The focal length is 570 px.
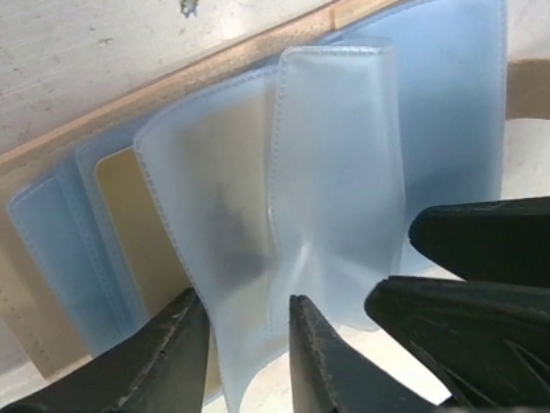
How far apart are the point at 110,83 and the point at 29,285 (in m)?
0.051

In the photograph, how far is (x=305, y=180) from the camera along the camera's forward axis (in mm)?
157

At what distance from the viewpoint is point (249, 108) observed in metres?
0.143

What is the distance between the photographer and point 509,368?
13.2 cm

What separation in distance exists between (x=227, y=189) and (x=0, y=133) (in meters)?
0.054

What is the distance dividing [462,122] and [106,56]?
4.28 inches

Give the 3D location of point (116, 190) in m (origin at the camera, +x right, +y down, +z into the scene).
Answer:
(-0.037, -0.004, 0.132)

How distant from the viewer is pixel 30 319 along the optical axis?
0.136 metres

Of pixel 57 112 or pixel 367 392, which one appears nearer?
pixel 367 392

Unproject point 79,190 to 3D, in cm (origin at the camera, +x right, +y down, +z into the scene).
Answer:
(-4.4, -0.3, 12.8)

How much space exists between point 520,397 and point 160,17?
120mm

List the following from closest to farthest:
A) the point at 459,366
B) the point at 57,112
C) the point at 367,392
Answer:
the point at 367,392
the point at 57,112
the point at 459,366

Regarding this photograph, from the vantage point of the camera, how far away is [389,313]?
0.483ft

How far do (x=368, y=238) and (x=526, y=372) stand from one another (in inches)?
2.48

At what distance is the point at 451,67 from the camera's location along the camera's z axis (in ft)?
0.551

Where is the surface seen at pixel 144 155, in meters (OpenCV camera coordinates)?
(-0.030, -0.012, 0.130)

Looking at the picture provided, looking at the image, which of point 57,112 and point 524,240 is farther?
point 524,240

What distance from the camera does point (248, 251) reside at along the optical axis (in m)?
0.157

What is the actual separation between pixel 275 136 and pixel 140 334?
6.4cm

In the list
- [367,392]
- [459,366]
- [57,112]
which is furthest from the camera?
[459,366]

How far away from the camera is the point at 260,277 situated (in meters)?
0.163

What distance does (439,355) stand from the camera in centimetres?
14.4
